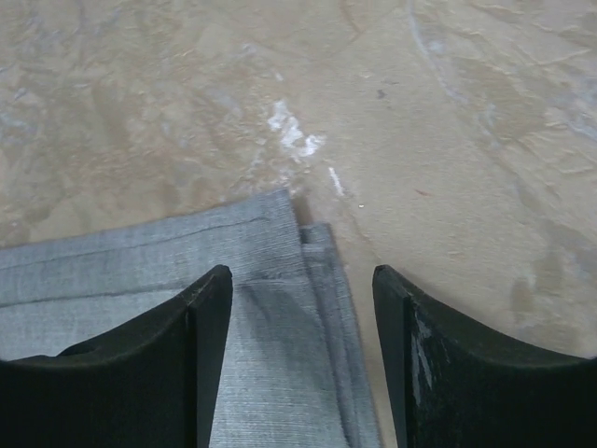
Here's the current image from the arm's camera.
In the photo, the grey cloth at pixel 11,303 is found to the left of the gripper.
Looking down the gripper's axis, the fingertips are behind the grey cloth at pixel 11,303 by 0.019 meters.
